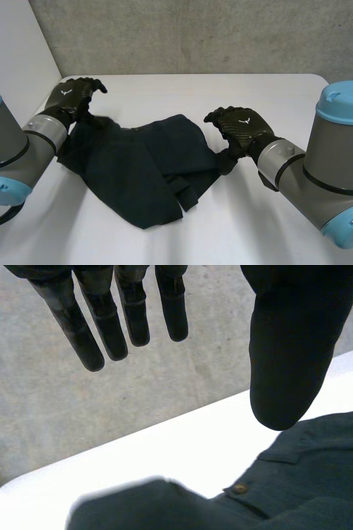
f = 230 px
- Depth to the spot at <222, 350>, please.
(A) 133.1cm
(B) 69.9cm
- (B)
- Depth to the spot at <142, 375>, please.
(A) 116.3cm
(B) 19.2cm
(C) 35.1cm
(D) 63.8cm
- (D)
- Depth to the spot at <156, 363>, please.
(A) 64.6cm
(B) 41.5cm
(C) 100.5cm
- (A)
